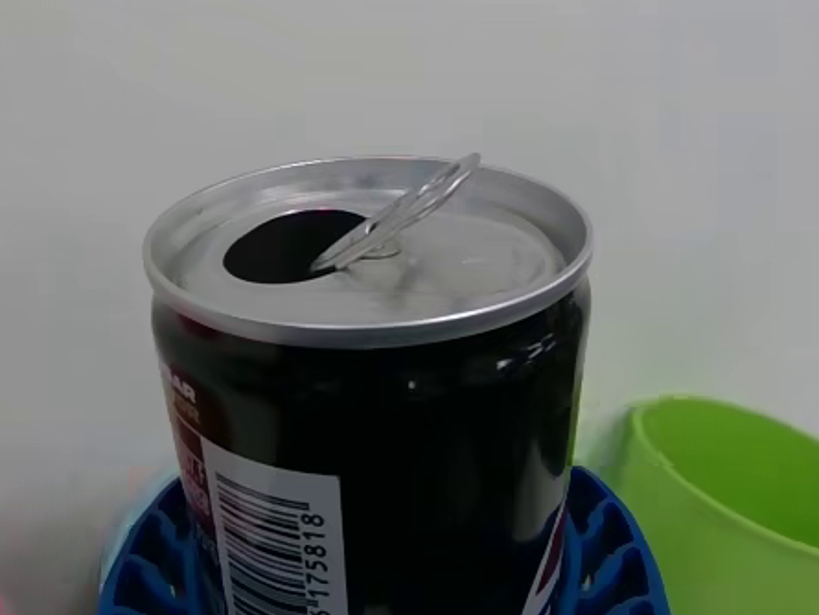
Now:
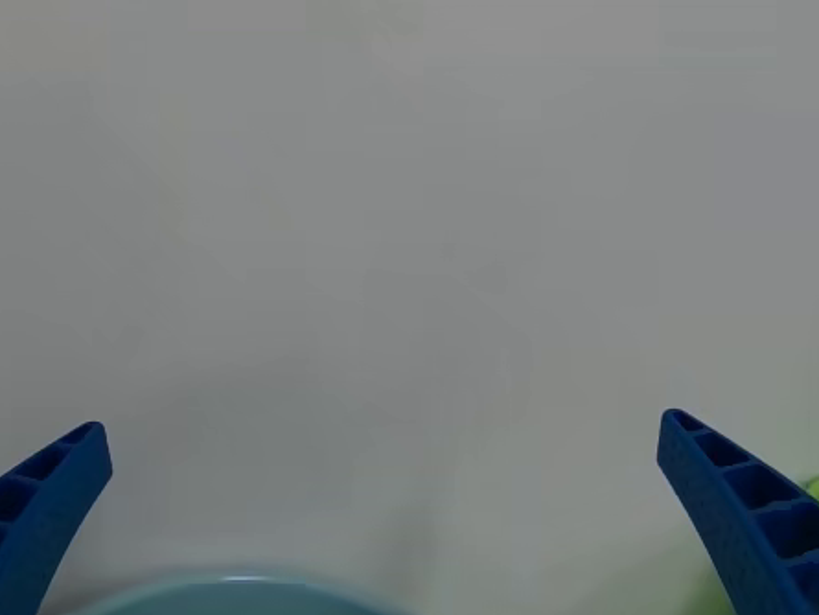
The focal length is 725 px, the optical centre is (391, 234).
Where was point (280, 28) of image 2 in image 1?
[327, 92]
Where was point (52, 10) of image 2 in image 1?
[212, 80]
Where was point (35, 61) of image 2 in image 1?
[199, 109]
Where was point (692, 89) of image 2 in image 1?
[545, 130]
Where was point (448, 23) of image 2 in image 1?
[414, 90]
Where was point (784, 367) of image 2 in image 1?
[608, 309]
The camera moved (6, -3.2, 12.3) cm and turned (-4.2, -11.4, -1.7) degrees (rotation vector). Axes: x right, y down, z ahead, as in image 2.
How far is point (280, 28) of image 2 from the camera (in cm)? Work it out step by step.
Same point in image 1: (327, 92)
Lens distortion: small
Corrected for the turn = (327, 92) rotated by (4.2, 11.4, 1.7) degrees = (477, 36)
Disparity in x = 477 - 280 = 197 px
Pixels from centre = 477 - 391 = 86 px
Depth = (focal length * move right - pixels from centre * move ahead) / disparity = (725 * 6 - 86 * 12.3) / 197 = (4350 - 1057.8) / 197 = 3292.2 / 197 = 16.7 cm
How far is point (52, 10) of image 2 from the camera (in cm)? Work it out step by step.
Same point in image 1: (212, 80)
Lens distortion: small
Corrected for the turn = (212, 80) rotated by (4.2, 11.4, 1.7) degrees = (363, 25)
Disparity in x = 363 - 52 = 311 px
Pixels from centre = 363 - 391 = -28 px
Depth = (focal length * move right - pixels from centre * move ahead) / disparity = (725 * 6 - (-28) * 12.3) / 311 = (4350 - (-344.4)) / 311 = 4694.4 / 311 = 15.1 cm
